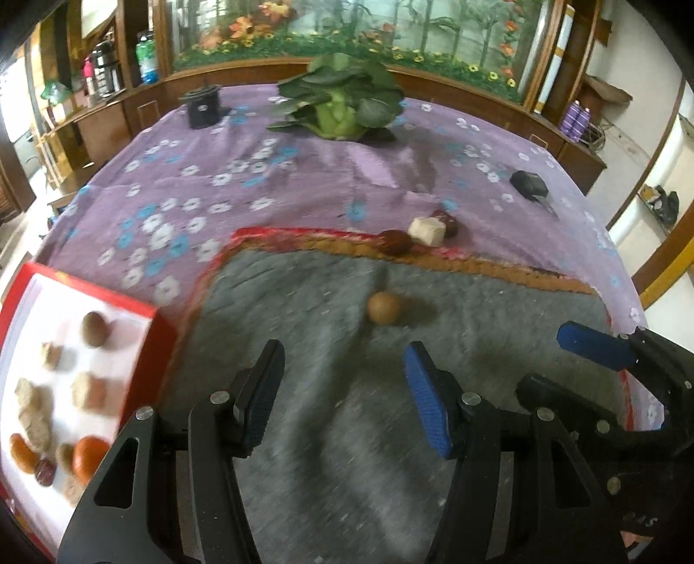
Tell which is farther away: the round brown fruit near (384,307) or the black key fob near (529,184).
black key fob
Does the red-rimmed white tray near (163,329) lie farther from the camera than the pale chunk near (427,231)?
nope
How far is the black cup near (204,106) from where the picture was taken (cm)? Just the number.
30.1
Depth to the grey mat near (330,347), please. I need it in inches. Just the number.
5.9
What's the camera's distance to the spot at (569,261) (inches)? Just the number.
9.3
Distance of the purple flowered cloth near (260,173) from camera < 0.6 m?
yep
